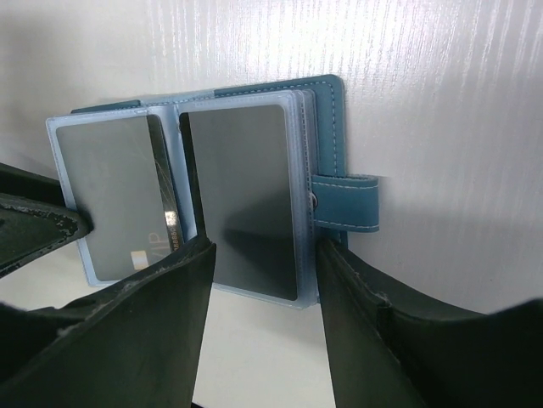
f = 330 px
**distance from camera to the spot at pixel 303,351?**
About 0.178 m.

**Which is nearer to the camera, would you say: the spot at pixel 428,307 or the spot at pixel 77,231?**
The spot at pixel 428,307.

**quick q: the spot at pixel 94,257 farther from cam than the spot at pixel 194,291? Reply YES or NO.**
YES.

**how far away is the spot at pixel 117,102 from the camera in this shot**
About 0.182 m.

